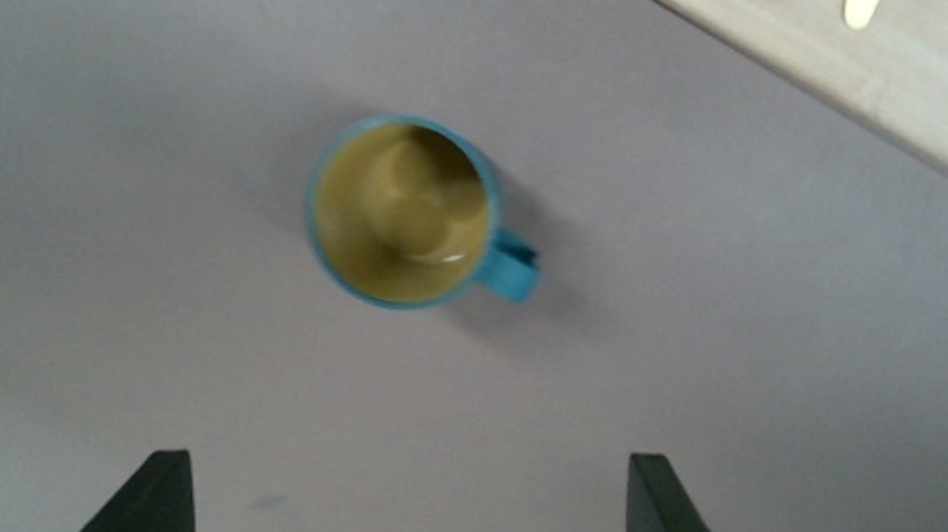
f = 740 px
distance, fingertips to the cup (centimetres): 25.3
